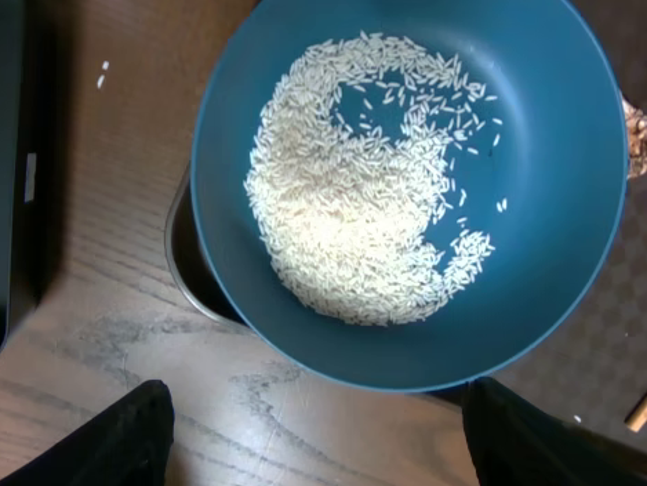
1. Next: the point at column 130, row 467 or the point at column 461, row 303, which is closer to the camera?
point at column 130, row 467
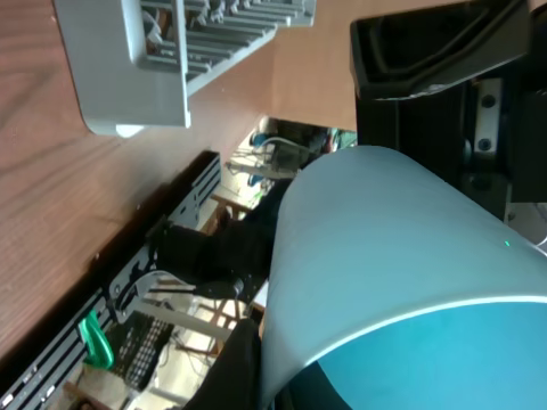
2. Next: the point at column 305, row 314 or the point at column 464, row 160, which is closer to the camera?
point at column 305, row 314
